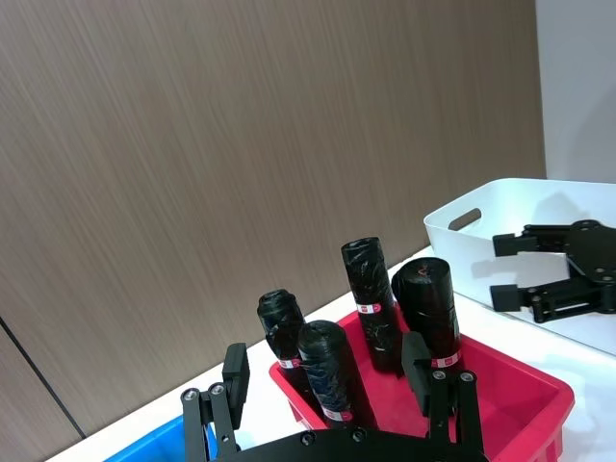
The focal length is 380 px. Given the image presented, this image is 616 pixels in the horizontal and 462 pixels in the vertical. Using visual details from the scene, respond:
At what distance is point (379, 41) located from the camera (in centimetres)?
60.7

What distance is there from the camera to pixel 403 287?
0.34m

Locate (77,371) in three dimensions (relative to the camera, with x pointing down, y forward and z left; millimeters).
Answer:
(191, 494, 305)

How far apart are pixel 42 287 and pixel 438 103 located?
2.203ft

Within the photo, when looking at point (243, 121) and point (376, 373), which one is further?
point (243, 121)

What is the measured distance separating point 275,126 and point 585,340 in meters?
0.47

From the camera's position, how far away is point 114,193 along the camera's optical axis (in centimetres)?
47.8

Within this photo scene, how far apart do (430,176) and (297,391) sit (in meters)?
0.47

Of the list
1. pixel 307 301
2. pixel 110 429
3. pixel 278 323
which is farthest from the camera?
pixel 307 301

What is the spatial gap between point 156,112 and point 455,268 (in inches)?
18.08

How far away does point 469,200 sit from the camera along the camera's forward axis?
1.964ft

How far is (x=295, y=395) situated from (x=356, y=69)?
1.571 ft

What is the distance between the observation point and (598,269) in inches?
9.59

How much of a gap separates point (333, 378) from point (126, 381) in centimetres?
37.1

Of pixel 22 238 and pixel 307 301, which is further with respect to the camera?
pixel 307 301

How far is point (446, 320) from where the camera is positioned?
13.42 inches

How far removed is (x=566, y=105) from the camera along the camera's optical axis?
76.3cm

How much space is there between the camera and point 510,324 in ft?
1.58

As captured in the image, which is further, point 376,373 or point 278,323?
point 376,373

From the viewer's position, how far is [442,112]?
0.69m

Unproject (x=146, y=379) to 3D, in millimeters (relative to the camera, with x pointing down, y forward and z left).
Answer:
(220, 537, 232)

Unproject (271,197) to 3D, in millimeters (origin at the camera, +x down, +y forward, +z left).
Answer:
(-42, 574, 57)

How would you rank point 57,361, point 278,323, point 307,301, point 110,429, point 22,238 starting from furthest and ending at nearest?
point 307,301 > point 110,429 > point 57,361 > point 22,238 > point 278,323
